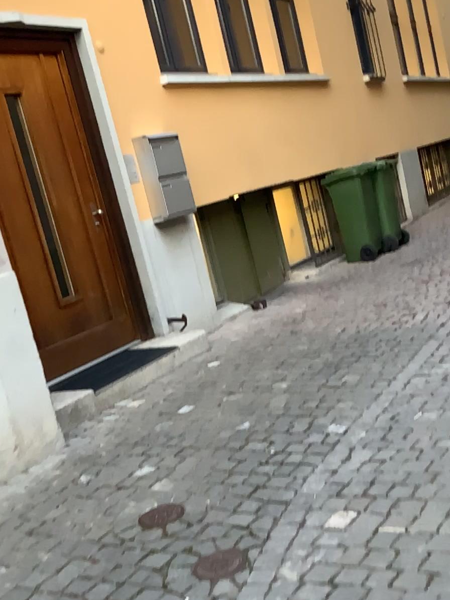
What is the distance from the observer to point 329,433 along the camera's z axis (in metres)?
3.80

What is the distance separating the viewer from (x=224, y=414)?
441cm

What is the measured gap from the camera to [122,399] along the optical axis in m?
5.04

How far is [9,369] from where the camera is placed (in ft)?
13.6

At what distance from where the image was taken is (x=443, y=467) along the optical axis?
10.1 ft

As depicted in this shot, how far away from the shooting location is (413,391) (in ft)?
13.4

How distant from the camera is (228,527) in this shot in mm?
3047

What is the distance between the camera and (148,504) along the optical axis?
134 inches

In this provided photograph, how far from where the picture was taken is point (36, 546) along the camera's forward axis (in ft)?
10.5

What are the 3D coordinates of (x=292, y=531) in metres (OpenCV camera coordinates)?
(0.24, 0.84, 2.90)
